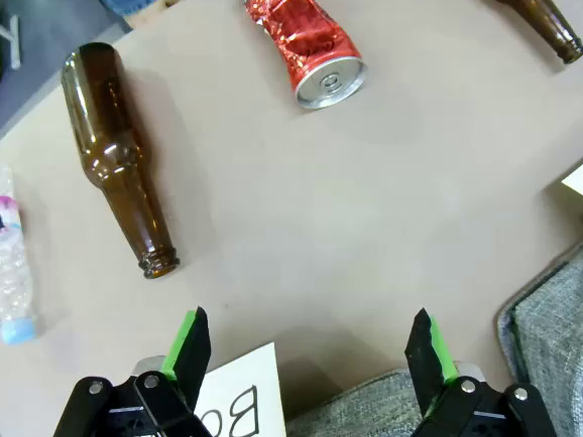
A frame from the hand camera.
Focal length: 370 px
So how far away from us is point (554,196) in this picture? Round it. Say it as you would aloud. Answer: Twenty-two centimetres
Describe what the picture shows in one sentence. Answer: A two-fingered gripper with green-lined tips hovers over a pale table holding brown glass bottles, a crushed red can, a clear plastic bottle with a blue cap, and grey fabric containers with white paper labels.
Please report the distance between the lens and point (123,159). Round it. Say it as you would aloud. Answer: Twenty-three centimetres
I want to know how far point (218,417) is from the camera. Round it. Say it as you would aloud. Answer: Eighteen centimetres
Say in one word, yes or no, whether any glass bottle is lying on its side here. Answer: Yes
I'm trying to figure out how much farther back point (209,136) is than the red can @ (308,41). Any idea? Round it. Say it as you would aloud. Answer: Five centimetres
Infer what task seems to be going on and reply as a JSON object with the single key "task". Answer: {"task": "sorting recyclable items into labelled containers"}
